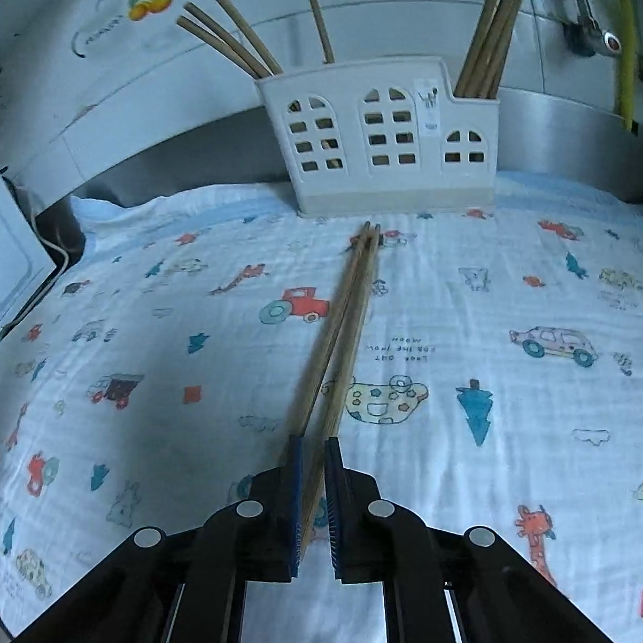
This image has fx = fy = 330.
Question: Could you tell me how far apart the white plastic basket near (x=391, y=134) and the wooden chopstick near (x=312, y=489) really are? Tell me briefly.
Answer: Just about 25.3 centimeters.

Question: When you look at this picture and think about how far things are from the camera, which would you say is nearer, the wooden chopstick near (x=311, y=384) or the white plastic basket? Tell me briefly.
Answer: The wooden chopstick sits closer.

